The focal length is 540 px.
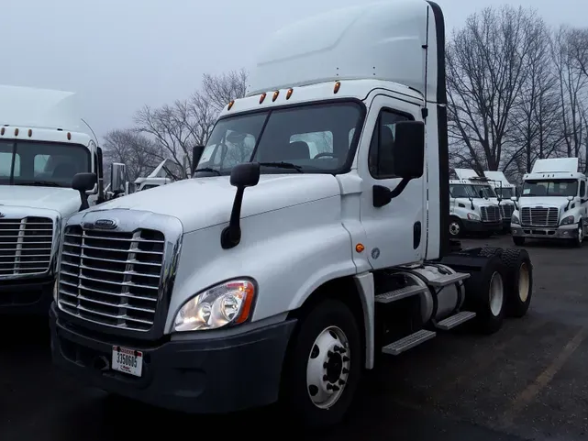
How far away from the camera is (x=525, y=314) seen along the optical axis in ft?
26.0

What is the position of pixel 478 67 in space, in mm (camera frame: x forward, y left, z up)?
(40567, -13917, 11566)

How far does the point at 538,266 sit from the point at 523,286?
6.76m

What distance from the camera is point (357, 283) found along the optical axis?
4.29 m

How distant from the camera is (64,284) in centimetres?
413

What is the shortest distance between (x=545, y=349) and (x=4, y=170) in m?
7.39

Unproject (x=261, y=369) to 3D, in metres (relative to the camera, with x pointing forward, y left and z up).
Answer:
(3.41, 0.20, -0.95)

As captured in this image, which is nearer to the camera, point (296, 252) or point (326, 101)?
point (296, 252)

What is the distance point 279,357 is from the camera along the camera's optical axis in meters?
3.50

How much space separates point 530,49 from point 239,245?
42.2 m

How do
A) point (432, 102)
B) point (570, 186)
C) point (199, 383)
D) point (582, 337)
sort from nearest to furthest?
point (199, 383), point (432, 102), point (582, 337), point (570, 186)

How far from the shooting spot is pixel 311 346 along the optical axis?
3.79 m

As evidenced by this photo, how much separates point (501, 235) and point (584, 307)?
726 inches

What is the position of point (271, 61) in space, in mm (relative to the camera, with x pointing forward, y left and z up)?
(5852, 251, 1732)

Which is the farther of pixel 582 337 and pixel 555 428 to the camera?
pixel 582 337

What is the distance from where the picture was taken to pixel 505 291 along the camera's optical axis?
7.52 metres

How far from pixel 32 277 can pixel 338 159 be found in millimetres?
3784

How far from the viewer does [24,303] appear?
19.4 feet

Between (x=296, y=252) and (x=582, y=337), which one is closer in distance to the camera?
(x=296, y=252)

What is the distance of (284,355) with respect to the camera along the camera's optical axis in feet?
11.8

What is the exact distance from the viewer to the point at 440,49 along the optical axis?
5697mm

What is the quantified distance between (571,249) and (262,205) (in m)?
18.1

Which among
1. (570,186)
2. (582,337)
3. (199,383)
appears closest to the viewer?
(199,383)
